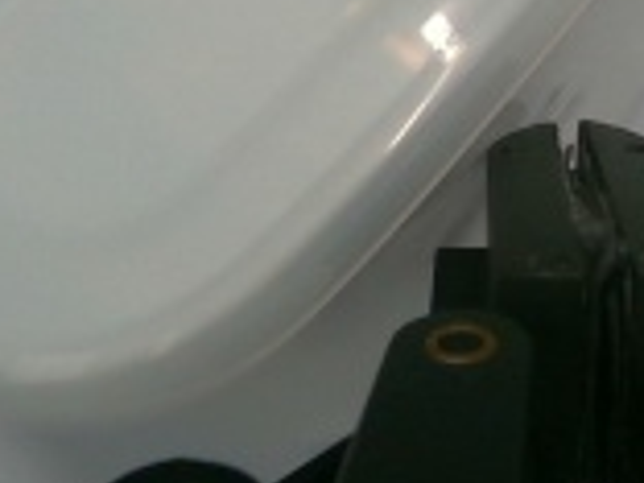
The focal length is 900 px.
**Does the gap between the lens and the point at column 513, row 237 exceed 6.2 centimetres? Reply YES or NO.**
YES

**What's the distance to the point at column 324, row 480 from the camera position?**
6.8 centimetres

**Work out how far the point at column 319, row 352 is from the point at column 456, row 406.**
7.6 centimetres

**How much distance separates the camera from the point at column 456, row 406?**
6.5 centimetres

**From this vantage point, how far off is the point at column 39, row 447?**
14.5 centimetres

